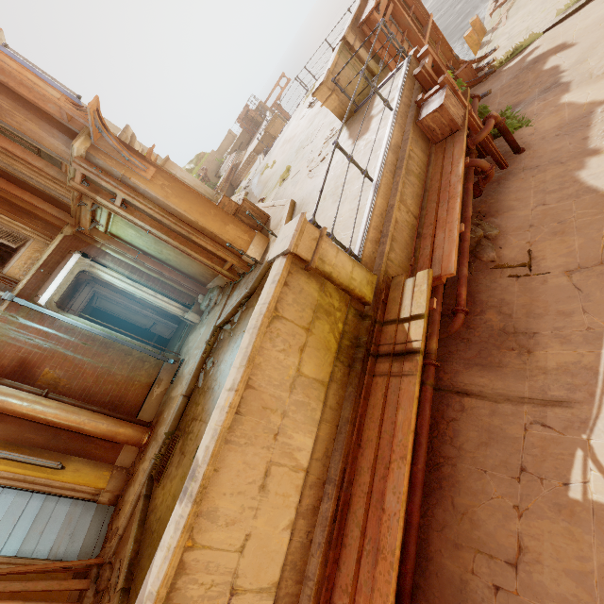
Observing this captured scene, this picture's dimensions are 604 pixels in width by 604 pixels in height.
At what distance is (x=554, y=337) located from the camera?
13.8ft

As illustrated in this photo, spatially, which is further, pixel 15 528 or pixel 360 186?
pixel 15 528

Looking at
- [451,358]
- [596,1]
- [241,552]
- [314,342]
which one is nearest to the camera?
[241,552]

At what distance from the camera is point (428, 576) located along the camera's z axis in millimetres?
3441

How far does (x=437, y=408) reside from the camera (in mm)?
4348

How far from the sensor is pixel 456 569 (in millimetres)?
3326

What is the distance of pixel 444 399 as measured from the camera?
4375 millimetres

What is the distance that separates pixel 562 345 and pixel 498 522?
2406mm

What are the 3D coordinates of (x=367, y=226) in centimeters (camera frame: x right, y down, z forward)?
(103, -119, 475)

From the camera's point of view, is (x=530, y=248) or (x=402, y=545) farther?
(x=530, y=248)

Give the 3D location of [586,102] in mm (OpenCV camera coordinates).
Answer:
(6246, -4381, 6629)

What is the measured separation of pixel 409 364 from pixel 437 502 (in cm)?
182

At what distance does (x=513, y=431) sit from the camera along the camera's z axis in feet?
12.4

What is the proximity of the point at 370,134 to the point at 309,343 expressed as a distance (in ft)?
17.5

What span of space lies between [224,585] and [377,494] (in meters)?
1.59

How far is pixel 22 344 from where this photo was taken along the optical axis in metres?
7.56

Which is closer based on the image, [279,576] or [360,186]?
[279,576]

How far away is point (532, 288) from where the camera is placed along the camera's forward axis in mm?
4863

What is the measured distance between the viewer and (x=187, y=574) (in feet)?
8.06

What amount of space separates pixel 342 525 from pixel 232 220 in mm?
6869

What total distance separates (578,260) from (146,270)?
1040cm

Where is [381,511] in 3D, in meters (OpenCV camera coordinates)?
(0.79, 2.06, 2.98)

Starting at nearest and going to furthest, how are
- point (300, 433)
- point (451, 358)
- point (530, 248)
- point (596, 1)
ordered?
point (300, 433) < point (451, 358) < point (530, 248) < point (596, 1)
